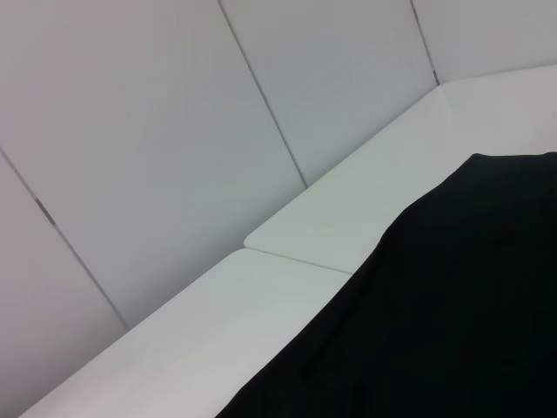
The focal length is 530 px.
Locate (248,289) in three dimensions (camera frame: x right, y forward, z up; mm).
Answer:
(-49, 732, -109)

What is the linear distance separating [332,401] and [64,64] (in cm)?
58.0

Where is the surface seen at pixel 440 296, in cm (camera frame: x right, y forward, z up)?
(15.8, 53.2, -8.6)

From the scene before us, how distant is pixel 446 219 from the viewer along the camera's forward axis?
648 millimetres

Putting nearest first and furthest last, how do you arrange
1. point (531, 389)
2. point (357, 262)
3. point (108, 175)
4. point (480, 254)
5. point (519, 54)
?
point (531, 389), point (480, 254), point (357, 262), point (108, 175), point (519, 54)

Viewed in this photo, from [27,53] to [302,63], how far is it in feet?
1.457

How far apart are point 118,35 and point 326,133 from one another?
405mm

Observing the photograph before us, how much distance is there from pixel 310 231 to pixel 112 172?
1.023 feet

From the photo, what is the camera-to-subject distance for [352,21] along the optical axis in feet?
3.239

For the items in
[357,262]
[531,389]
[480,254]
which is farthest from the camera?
[357,262]

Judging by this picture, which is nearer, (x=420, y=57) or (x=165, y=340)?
(x=165, y=340)

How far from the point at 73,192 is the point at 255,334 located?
358mm

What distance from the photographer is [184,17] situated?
82.2cm

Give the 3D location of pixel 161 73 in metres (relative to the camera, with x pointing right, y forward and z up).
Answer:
(-0.188, 0.816, 0.211)

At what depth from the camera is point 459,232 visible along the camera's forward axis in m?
0.613

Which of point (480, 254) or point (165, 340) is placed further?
point (165, 340)

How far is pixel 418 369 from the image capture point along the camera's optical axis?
0.458 metres

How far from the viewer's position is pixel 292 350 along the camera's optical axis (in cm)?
56.2

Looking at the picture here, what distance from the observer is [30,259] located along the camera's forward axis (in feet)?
2.499

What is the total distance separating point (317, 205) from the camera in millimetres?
878

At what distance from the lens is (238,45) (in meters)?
0.874

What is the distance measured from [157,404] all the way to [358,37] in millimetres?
734

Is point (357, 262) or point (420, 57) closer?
point (357, 262)
